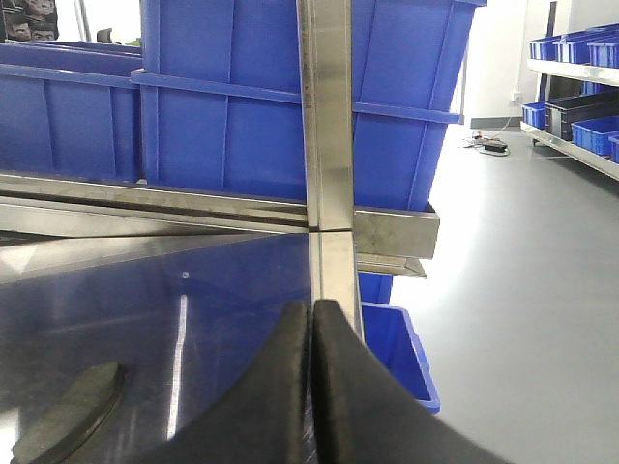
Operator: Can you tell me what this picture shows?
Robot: Blue bins are stacked on metal shelving beside a bare grey floor, with a shiny dark blue surface and a grey rounded object in the lower left.
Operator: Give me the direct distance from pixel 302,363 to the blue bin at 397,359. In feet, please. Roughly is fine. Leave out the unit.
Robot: 4
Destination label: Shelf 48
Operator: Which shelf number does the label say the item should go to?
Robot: Shelf 48
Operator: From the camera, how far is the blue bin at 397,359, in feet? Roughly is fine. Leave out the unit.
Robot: 4
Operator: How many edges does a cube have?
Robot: 12 edges
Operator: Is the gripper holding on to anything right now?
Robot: Nothing that can be seen
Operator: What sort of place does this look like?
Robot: A storage area or warehouse
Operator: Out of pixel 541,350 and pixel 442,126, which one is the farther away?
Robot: pixel 541,350
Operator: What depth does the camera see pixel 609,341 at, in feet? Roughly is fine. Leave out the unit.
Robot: 6
